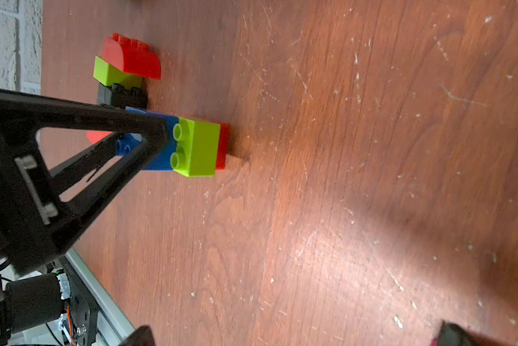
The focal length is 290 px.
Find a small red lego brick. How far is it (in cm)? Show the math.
Pixel: (127, 53)
Edges: (102, 47), (160, 65)
Apparent size = √((160 - 102)² + (65 - 47)²) = 61 px
True size ≈ 5.2 cm
Depth = focal length · true size / apparent size = 290 · 5.2 / 61 = 24.7 cm
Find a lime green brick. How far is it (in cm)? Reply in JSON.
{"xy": [109, 75], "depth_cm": 25.8}
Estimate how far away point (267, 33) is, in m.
0.177
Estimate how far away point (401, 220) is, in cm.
13.4
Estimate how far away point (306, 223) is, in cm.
16.6
